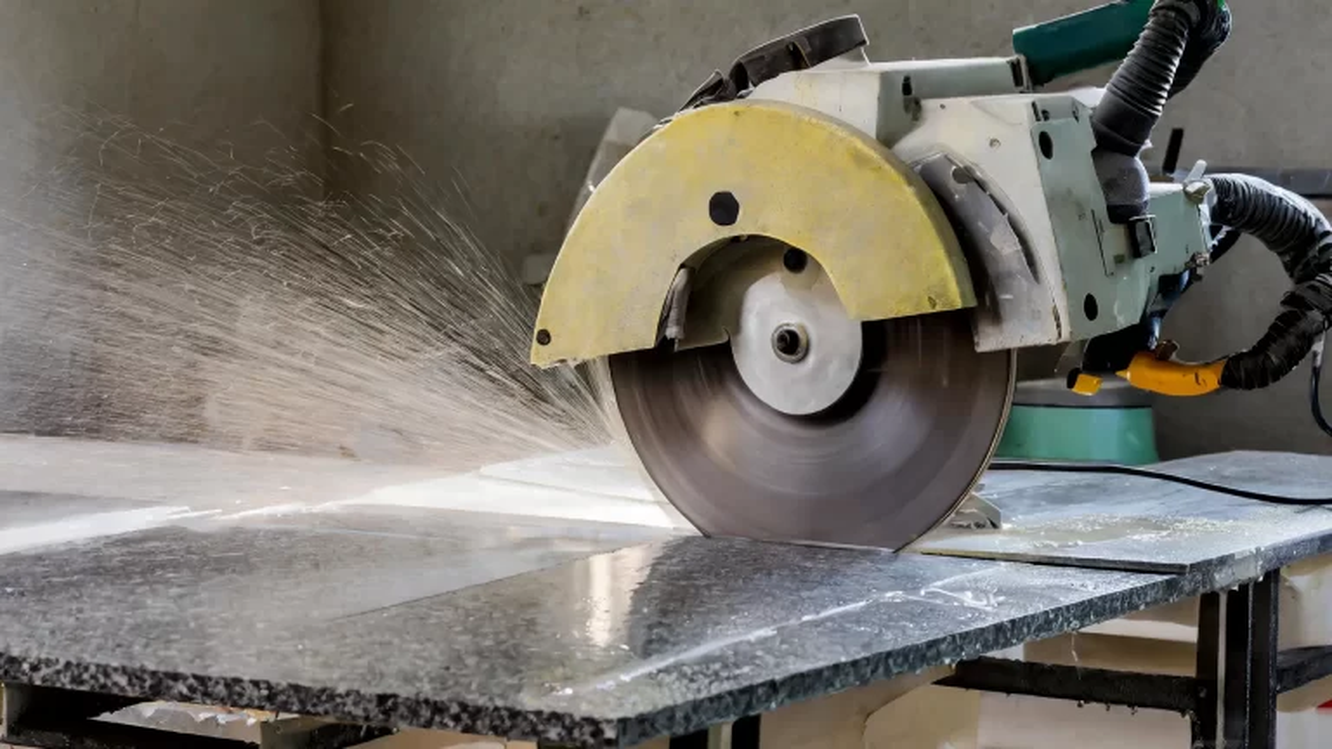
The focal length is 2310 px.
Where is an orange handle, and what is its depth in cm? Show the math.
Position in the image: (1173, 375)
Edge pixels: (1121, 371), (1220, 380)
Size in pixels = √((1220 - 1121)² + (380 - 371)²) = 99 px
True size ≈ 8.9 cm
Depth = focal length · true size / size in pixels = 2310 · 8.9 / 99 = 207.7 cm
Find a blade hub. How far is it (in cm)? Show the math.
Position in the image: (796, 342)
Edge pixels: (779, 271), (814, 413)
Size in pixels = √((814 - 779)² + (413 - 271)²) = 146 px
True size ≈ 11.5 cm
Depth = focal length · true size / size in pixels = 2310 · 11.5 / 146 = 182.0 cm
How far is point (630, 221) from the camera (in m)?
1.827
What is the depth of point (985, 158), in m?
1.752
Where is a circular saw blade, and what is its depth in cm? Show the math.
Position in the image: (831, 449)
Edge pixels: (637, 449), (1001, 425)
Size in pixels = √((1001 - 637)² + (449 - 425)²) = 365 px
True size ≈ 28.5 cm
Depth = focal length · true size / size in pixels = 2310 · 28.5 / 365 = 180.4 cm
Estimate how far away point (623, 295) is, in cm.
183.2
